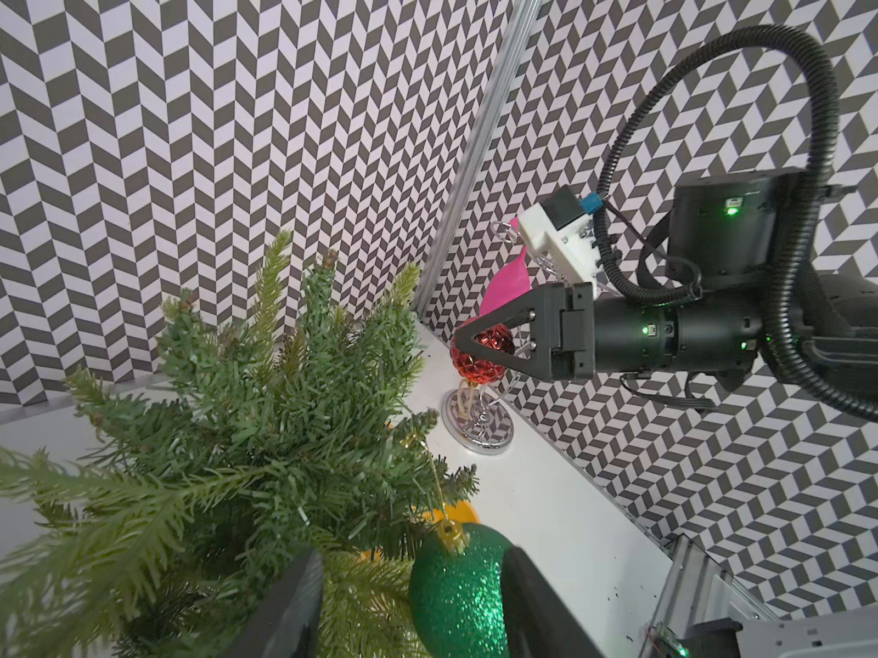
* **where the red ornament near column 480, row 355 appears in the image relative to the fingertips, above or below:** above
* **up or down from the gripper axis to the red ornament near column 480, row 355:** down
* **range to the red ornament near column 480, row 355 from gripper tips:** 203 mm
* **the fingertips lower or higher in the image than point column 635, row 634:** higher
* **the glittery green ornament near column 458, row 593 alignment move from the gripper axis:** 31 mm to the right / 71 mm down
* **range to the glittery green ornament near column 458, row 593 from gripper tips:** 84 mm
